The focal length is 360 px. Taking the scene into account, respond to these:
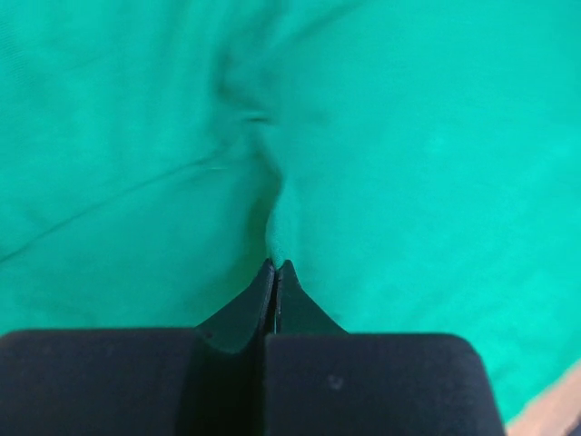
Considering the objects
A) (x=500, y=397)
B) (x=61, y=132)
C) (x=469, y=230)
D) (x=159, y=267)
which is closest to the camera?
(x=61, y=132)

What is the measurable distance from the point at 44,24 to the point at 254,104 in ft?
0.254

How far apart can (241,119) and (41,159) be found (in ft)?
0.251

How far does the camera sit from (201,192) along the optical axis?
0.496ft

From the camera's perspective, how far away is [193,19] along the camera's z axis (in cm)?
13.6

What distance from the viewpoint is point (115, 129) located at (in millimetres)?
136

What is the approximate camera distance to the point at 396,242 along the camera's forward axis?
19.3 centimetres

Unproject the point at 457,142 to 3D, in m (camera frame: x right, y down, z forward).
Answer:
(0.089, -0.043, 0.191)

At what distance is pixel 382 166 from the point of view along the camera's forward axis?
0.179 meters

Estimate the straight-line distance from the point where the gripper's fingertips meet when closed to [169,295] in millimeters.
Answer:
51

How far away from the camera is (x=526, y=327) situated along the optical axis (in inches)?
9.47

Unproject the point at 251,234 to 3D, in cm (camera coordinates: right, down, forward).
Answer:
(-1.9, 0.6, 16.3)

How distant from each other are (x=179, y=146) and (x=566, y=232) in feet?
0.810

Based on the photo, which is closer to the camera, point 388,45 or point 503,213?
point 388,45

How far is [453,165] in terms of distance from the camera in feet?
0.636

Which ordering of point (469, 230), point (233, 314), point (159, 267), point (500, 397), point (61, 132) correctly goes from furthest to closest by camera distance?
point (500, 397) → point (469, 230) → point (159, 267) → point (61, 132) → point (233, 314)

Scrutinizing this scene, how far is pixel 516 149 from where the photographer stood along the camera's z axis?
0.205 metres

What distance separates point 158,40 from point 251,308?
0.354 ft

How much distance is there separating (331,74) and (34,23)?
0.372 feet

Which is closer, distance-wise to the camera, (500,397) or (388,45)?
(388,45)

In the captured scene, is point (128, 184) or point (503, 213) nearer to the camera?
point (128, 184)

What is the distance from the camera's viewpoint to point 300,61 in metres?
0.153

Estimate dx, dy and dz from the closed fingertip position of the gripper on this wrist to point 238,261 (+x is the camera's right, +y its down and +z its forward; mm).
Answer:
(-19, -1, 14)

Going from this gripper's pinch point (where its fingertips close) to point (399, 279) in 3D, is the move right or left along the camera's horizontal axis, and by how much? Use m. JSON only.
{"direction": "right", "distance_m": 0.066}

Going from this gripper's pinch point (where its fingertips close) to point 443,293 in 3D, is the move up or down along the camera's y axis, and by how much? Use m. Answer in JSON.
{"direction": "down", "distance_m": 0.024}

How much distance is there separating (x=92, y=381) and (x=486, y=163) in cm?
21.7

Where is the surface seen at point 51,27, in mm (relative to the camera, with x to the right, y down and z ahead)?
(-84, -68, 123)
